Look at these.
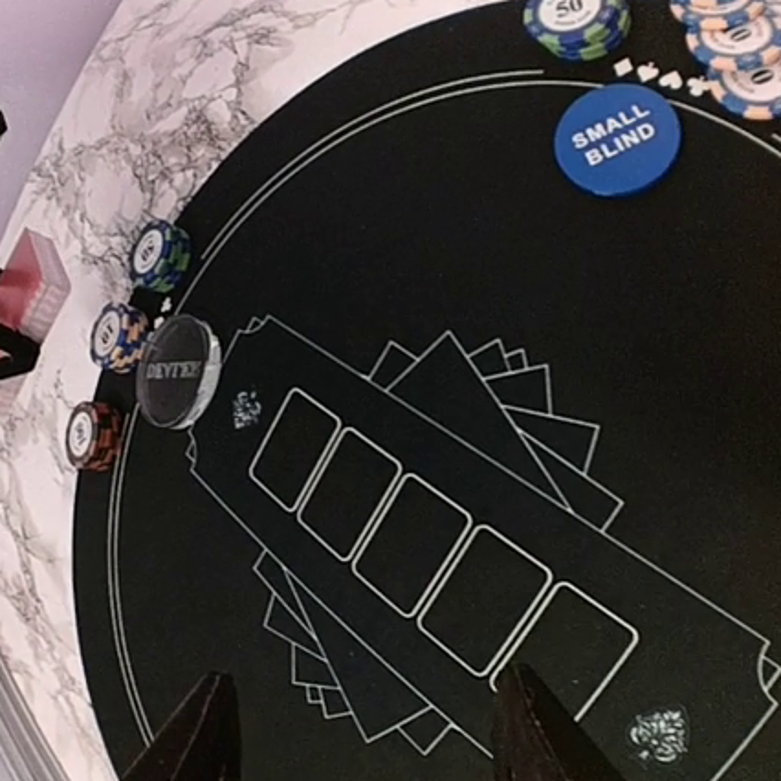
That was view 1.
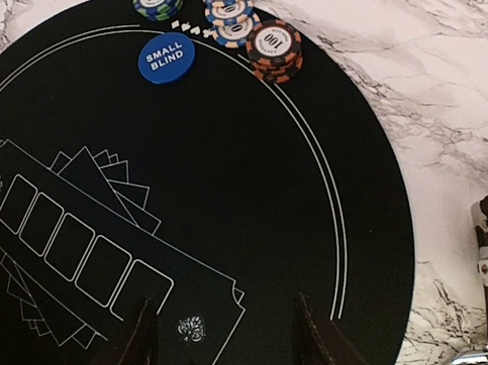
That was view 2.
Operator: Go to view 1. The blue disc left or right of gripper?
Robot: right
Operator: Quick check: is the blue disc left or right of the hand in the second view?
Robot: left
